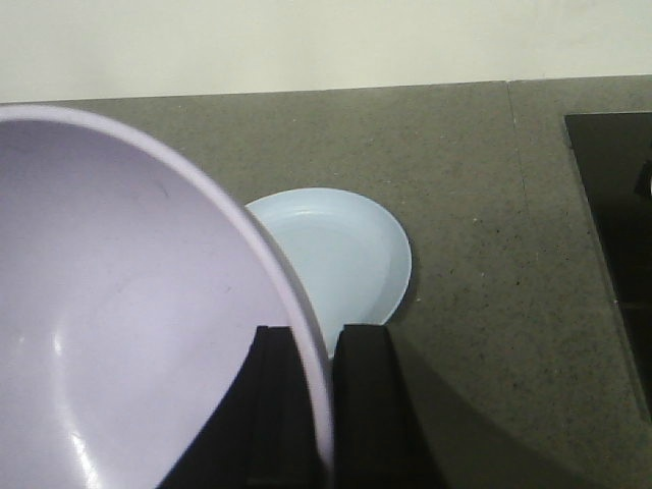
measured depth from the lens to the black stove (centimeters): 57.5
